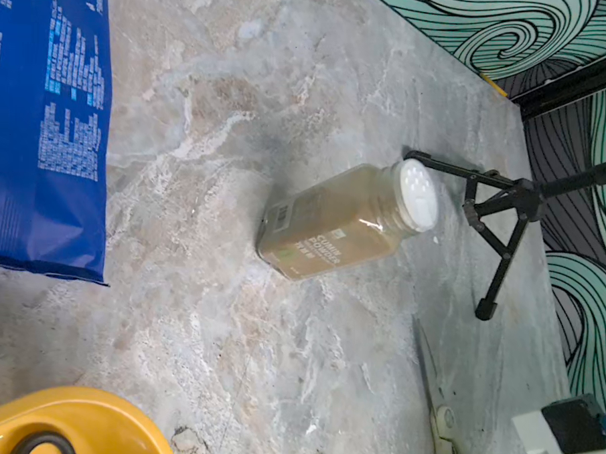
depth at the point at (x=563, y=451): 361 mm.
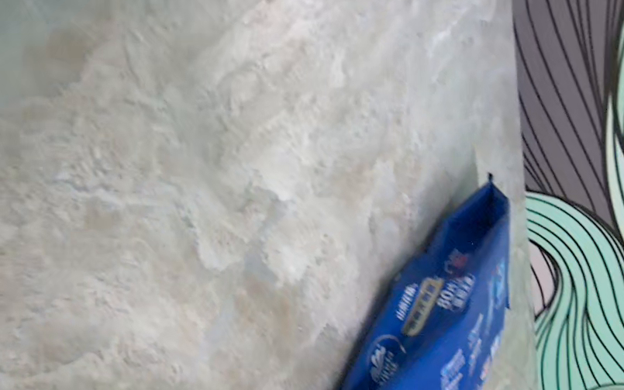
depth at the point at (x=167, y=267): 179 mm.
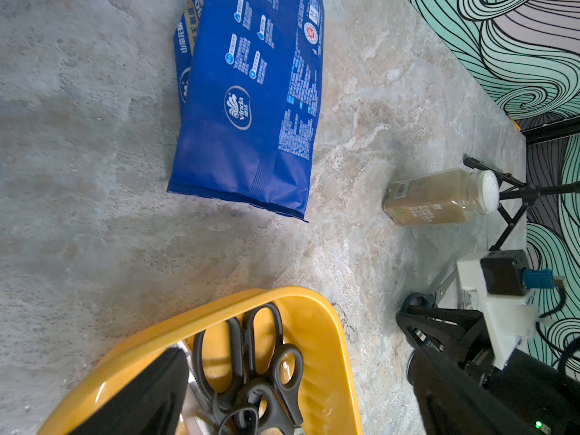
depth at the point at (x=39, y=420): 138 mm.
